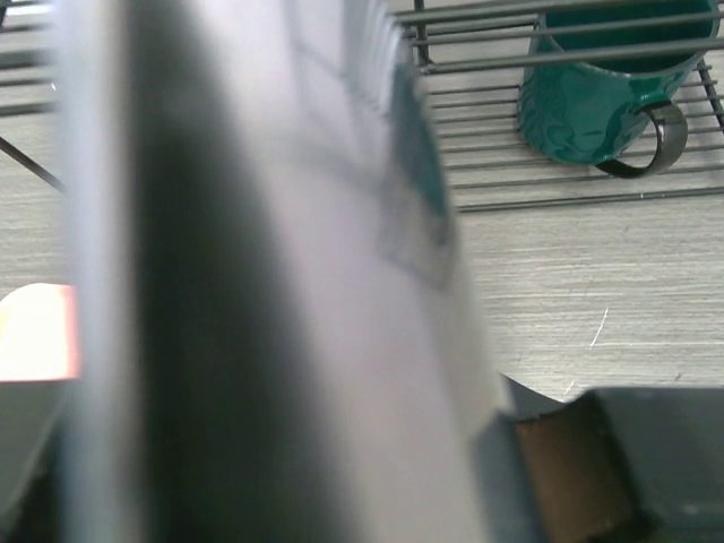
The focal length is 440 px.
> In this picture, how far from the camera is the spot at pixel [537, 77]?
about 10.4 inches
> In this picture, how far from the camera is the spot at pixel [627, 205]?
about 11.9 inches
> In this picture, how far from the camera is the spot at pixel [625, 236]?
about 11.6 inches
